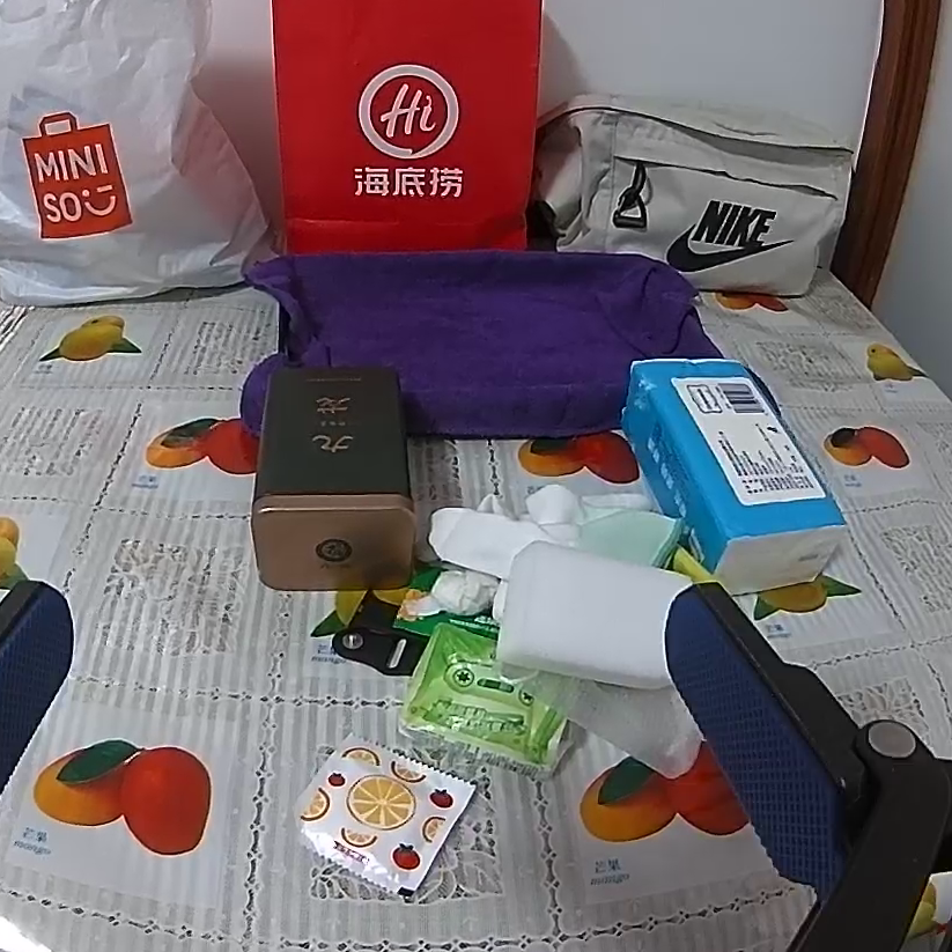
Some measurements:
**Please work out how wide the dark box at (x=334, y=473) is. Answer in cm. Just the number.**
7.8

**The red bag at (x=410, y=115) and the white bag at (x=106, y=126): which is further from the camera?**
red bag

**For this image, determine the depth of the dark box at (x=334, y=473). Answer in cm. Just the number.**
35.4

